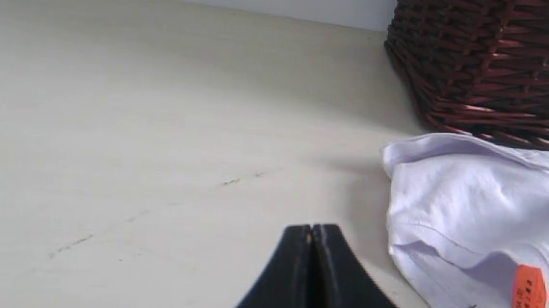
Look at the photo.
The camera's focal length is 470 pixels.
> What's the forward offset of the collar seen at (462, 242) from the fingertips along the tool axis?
About 212 millimetres, forward only.
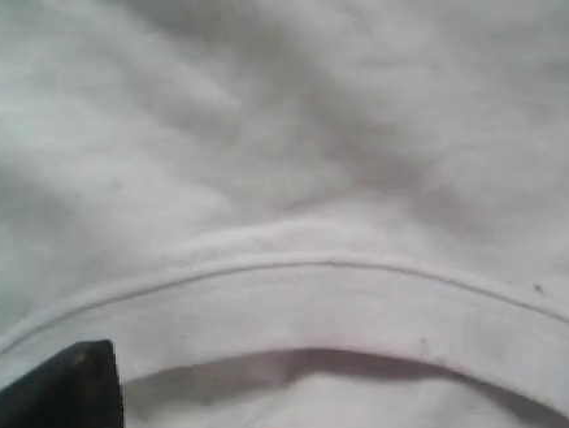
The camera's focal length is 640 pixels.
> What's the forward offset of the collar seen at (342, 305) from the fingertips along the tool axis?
About 20 millimetres, forward only.
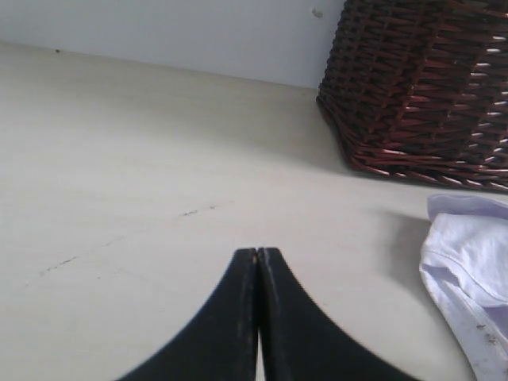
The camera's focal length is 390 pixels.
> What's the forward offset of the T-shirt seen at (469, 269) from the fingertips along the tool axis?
About 207 millimetres, forward only.
